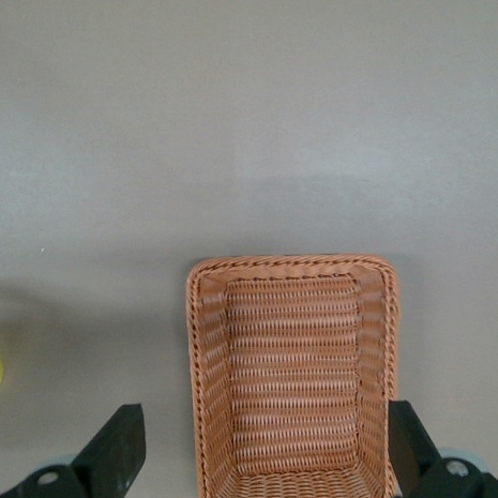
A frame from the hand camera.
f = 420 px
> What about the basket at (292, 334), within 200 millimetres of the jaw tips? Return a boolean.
False
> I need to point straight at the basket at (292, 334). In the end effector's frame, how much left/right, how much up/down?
13 millimetres to the right / 82 millimetres down
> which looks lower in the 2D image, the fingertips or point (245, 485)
Point (245, 485)
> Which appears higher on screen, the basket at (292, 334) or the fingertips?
The basket at (292, 334)
